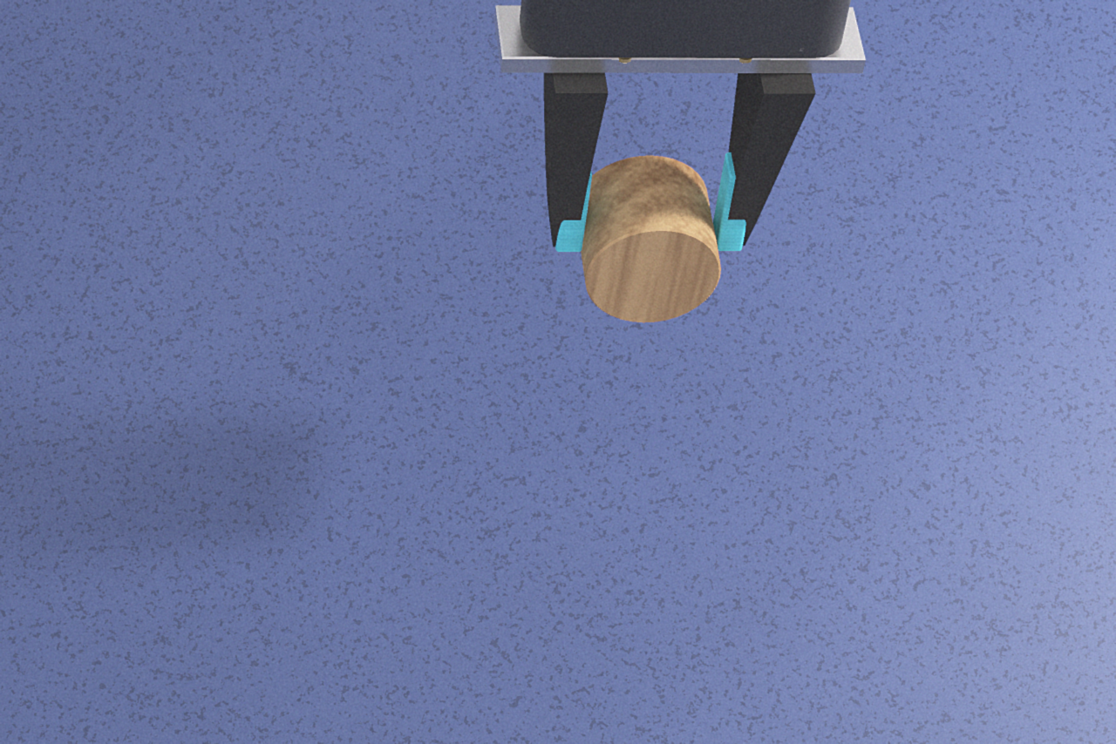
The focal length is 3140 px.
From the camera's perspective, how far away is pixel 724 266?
41.76 inches

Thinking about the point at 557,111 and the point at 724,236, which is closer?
the point at 557,111

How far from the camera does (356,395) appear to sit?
3.389ft

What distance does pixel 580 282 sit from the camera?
3.465 ft

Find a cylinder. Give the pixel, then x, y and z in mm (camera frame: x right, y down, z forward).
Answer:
(649, 240), at (27, -39, 917)

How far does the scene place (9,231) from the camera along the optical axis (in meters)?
1.062

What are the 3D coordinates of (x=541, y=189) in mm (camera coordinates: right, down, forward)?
(-6, -63, 1074)

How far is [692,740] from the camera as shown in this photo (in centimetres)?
97.5

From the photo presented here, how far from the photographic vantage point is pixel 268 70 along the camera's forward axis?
1.096m

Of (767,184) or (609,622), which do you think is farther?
(609,622)

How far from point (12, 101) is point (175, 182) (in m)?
0.067

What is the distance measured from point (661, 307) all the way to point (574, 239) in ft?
0.114

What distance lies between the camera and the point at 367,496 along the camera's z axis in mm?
1015

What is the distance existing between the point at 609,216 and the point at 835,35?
94 millimetres

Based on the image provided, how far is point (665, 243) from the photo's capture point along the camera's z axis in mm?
919

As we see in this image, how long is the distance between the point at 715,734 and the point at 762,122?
0.671ft

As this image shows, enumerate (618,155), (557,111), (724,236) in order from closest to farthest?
(557,111), (724,236), (618,155)

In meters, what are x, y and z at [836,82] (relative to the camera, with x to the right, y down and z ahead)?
(0.098, -0.102, 1.099)
